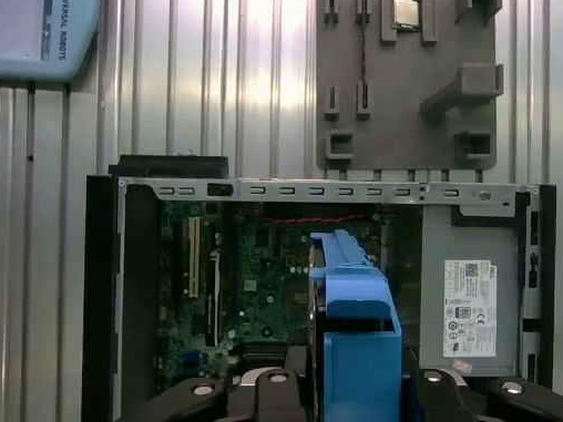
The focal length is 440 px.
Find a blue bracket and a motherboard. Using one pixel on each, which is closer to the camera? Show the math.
Blue bracket: pixel (361, 359), depth: about 11.6 cm
Motherboard: pixel (256, 267), depth: about 48.7 cm
Compare the depths: 11.6 < 48.7
Closer to the camera: blue bracket
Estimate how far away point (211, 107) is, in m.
0.506
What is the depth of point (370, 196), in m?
0.336
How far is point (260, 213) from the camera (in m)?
0.485
